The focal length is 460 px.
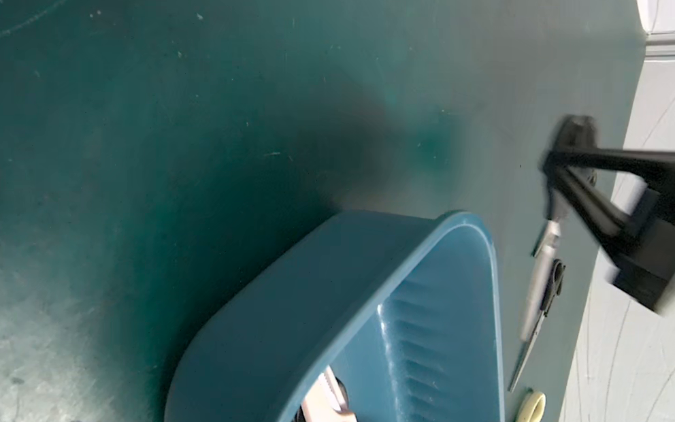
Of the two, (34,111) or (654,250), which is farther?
(654,250)

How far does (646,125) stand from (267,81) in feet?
2.428

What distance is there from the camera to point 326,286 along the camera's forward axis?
0.162 m

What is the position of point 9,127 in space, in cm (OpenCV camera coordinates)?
(-8.9, -2.1, 11.5)

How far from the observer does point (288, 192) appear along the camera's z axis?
201 mm

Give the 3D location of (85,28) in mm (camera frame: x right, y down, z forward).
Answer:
(-74, -50, 125)

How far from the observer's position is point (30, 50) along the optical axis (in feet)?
0.379

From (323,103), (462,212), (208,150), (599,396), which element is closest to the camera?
(208,150)

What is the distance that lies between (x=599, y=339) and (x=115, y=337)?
2.410 feet

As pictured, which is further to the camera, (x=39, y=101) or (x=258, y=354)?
(x=258, y=354)

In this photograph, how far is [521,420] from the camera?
1.753 ft

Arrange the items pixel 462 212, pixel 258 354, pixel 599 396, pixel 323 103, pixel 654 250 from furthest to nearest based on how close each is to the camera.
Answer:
pixel 599 396 > pixel 654 250 > pixel 323 103 > pixel 462 212 > pixel 258 354

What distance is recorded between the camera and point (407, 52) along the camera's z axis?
9.93 inches

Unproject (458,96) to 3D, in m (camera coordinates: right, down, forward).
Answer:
(0.077, -0.070, 0.306)

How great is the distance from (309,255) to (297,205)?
0.099 feet

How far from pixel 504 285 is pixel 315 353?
1.110ft

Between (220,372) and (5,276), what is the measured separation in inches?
2.74

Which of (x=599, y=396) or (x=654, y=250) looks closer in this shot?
(x=654, y=250)

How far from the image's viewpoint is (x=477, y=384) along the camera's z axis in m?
0.264

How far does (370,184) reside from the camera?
0.810 ft

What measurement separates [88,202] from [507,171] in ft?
1.091

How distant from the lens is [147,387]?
163 mm

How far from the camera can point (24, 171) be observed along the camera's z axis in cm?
11.9
